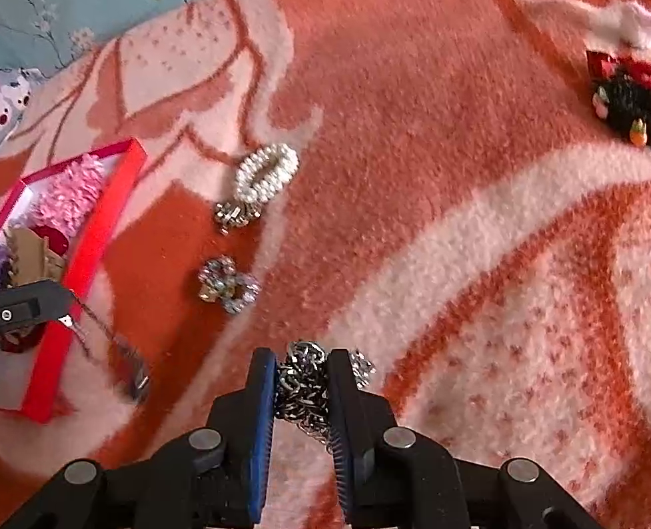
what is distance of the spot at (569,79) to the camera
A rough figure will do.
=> approximately 25 centimeters
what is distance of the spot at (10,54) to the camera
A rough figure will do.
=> approximately 52 centimeters
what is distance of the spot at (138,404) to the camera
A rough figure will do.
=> approximately 24 centimeters
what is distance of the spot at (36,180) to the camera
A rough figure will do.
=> approximately 42 centimeters
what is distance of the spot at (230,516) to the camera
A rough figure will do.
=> approximately 6 centimeters
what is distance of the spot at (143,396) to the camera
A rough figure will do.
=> approximately 24 centimeters
